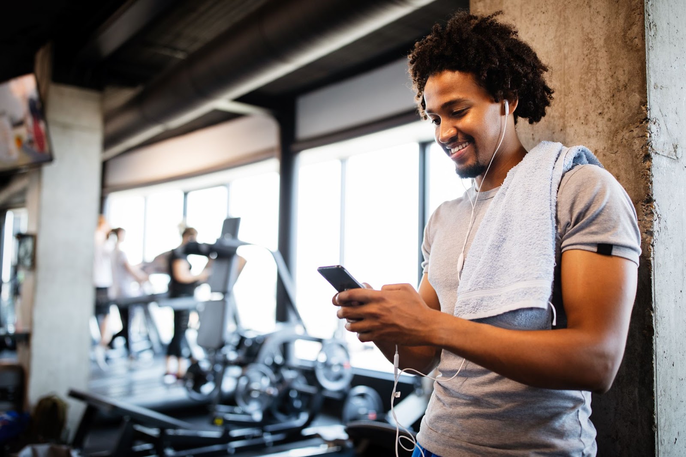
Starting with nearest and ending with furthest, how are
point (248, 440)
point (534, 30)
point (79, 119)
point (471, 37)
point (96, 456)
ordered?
1. point (471, 37)
2. point (534, 30)
3. point (96, 456)
4. point (248, 440)
5. point (79, 119)

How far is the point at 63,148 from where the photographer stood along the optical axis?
15.9ft

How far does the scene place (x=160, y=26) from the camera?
4.87 m

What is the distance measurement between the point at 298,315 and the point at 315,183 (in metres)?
2.08

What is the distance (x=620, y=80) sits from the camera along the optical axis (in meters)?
1.19

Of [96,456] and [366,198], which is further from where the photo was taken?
[366,198]

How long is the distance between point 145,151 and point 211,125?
2.01 meters

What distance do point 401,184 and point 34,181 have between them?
3.42 metres

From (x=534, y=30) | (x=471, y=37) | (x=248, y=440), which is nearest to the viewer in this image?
(x=471, y=37)

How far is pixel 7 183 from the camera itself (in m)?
9.94

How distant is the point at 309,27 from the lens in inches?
116

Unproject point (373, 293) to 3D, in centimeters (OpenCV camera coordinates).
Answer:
(5, 11, 92)

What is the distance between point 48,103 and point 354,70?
116 inches

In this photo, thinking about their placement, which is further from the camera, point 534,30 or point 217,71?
point 217,71

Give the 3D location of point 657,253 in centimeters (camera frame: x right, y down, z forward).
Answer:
(67, 5, 113)

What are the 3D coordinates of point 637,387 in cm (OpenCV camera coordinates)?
(62, 33, 112)

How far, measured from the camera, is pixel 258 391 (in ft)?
14.9

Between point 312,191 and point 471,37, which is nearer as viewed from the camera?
point 471,37

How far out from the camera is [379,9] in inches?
105

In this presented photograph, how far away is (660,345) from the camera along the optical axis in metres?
1.12

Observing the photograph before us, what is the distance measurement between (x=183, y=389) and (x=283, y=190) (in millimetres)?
2442

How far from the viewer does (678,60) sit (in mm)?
1240

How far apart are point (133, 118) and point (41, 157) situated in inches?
40.8
